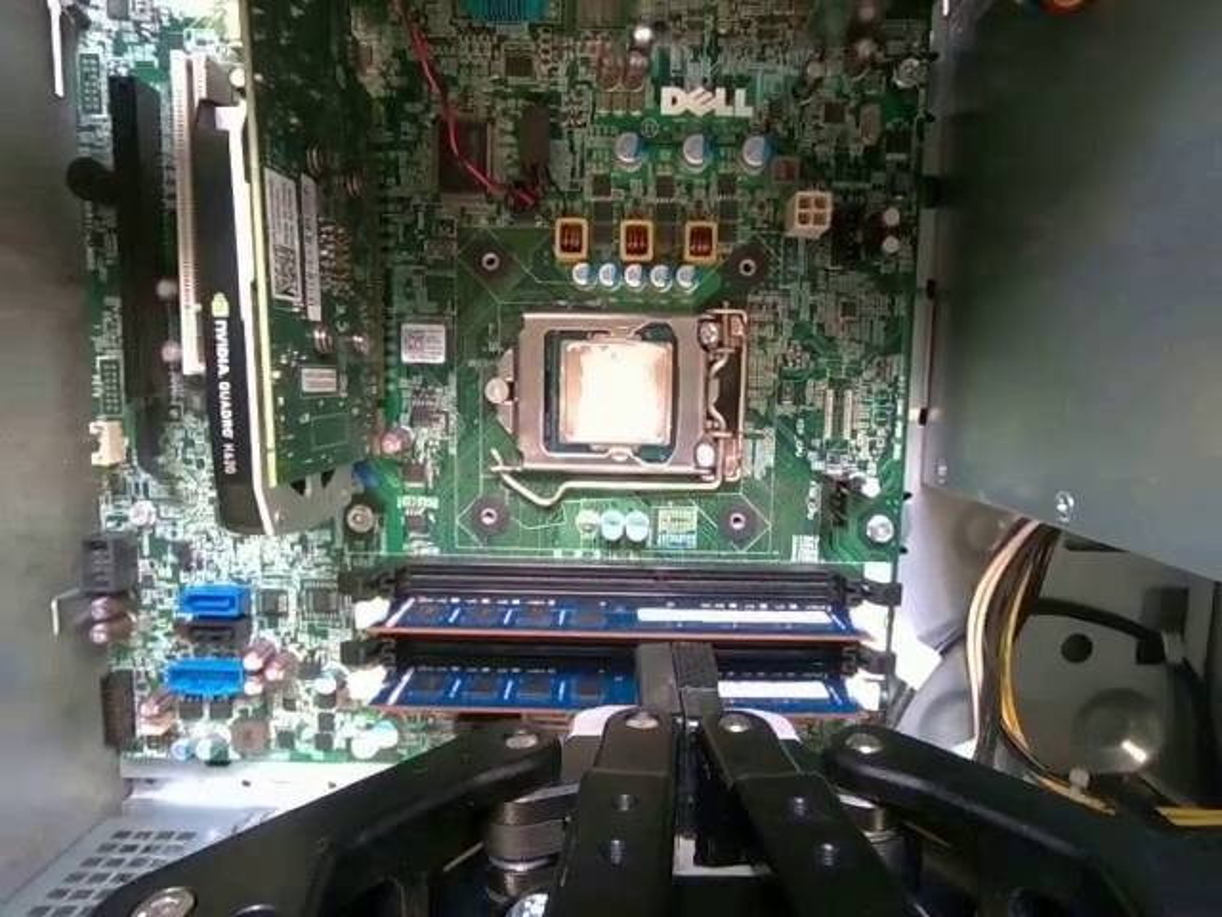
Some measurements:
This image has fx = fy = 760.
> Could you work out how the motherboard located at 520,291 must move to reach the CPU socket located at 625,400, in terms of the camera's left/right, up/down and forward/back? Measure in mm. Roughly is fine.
31 right, then 32 down, then 1 back
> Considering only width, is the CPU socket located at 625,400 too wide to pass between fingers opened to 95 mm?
no
